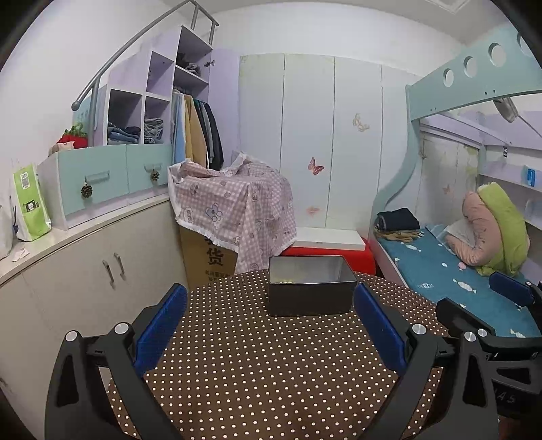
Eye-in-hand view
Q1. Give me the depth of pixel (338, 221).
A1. About 1669 millimetres.

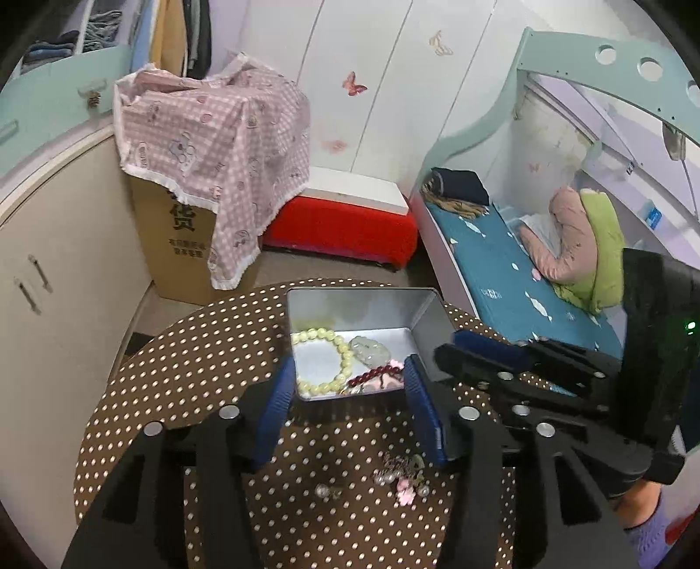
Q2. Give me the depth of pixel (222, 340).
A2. About 236 millimetres.

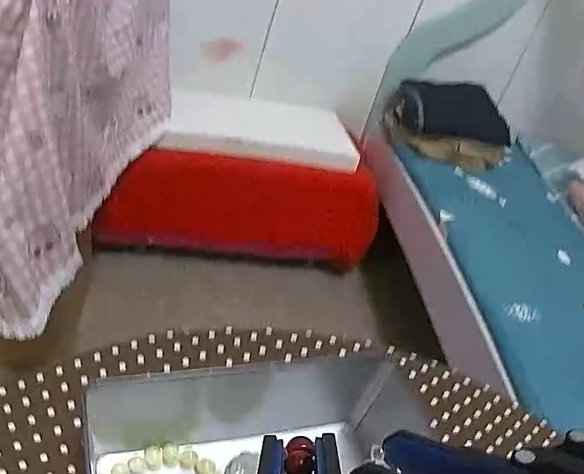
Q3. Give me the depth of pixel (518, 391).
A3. About 740 millimetres.

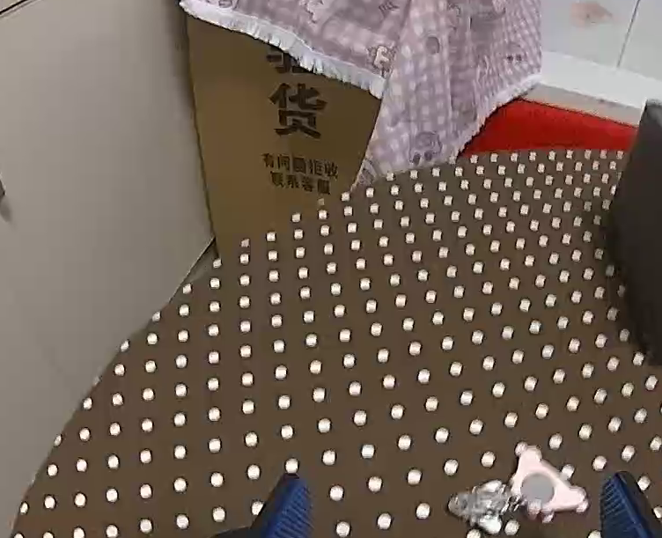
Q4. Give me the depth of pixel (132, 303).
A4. About 981 millimetres.

